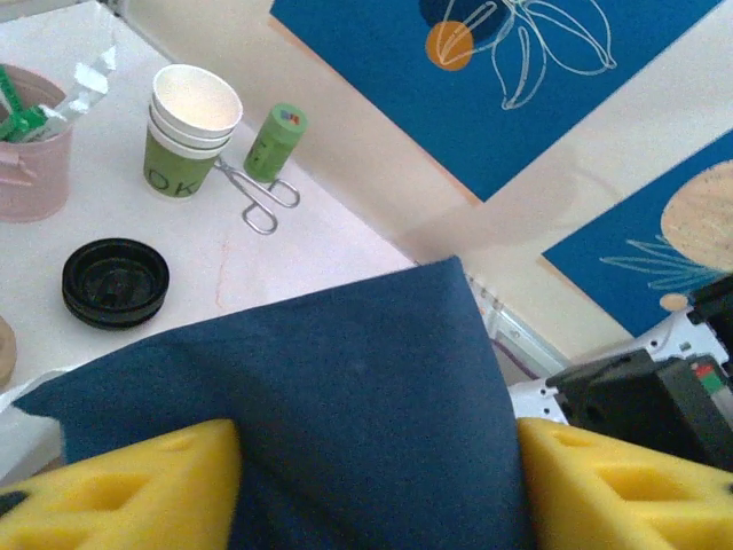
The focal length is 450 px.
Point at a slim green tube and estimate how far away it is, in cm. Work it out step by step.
Location: (276, 140)
Edges: (258, 180), (294, 107)
Size in pixels = √((294 - 258)² + (180 - 107)²) = 81 px
True size ≈ 11.3 cm
Distance = focal length · true size / size in pixels = 450 · 11.3 / 81 = 62.8 cm
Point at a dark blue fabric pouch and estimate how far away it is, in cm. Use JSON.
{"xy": [345, 391], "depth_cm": 8.2}
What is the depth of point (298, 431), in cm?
8.6
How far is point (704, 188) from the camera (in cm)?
56.8
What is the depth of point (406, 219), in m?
0.762
